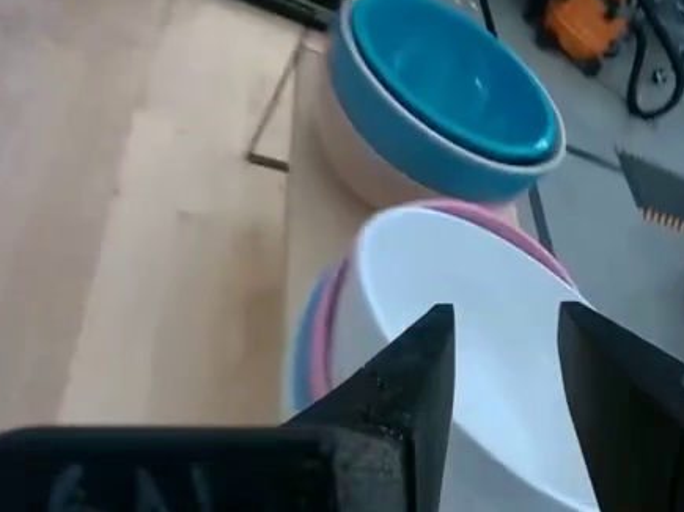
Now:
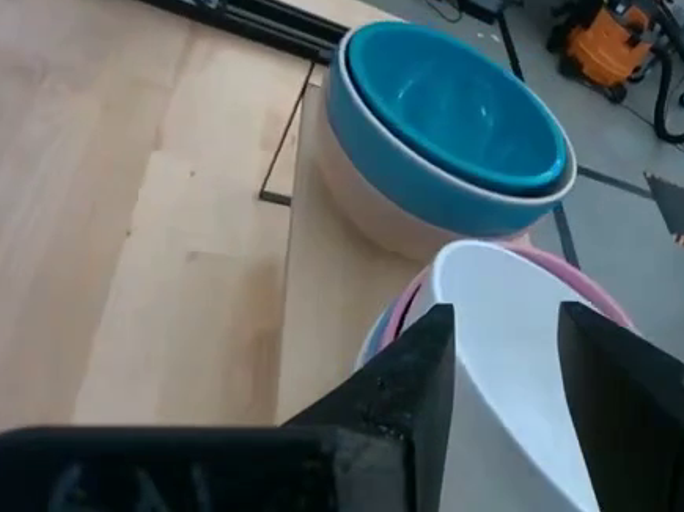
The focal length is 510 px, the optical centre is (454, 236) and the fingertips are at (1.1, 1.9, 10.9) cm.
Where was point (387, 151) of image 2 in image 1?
[389, 116]
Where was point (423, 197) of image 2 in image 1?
[422, 161]
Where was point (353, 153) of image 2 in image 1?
[355, 117]
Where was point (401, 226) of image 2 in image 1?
[399, 189]
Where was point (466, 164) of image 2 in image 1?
[463, 131]
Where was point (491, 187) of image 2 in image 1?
[487, 155]
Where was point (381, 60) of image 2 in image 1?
[383, 27]
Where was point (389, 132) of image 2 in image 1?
[392, 98]
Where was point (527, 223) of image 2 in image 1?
[519, 191]
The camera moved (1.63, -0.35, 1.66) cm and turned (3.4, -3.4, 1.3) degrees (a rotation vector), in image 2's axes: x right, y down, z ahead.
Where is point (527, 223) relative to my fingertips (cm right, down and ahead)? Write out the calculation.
Match in image 1: (519, 191)
Lens distortion: small
Without the rotation = (519, 191) rotated by (-3.4, 3.4, -1.3) degrees = (549, 219)
Disparity in x = 549 − 527 = 22 px
Pixels from centre = 549 − 454 = 95 px
Depth = (focal length × move right − pixels from centre × move ahead) ÷ disparity = (510 × 1.63 − 95 × 1.66) ÷ 22 = (831.3 − 157.7) ÷ 22 = 673.6 ÷ 22 = 30.6 cm
Right of the camera = (x − centre x) × depth ÷ focal length = (527 − 454) × 30.6 ÷ 510 = 4.4 cm
Down from the camera = (y − centre y) × depth ÷ focal length = (223 − 236) × 30.6 ÷ 510 = -0.8 cm
From the fingertips = (right, down, depth) − fingertips = (4.4, -0.8, 30.6) − (1.1, 1.9, 10.9) = (3.3, -2.7, 19.7) cm
Between the fingers? no
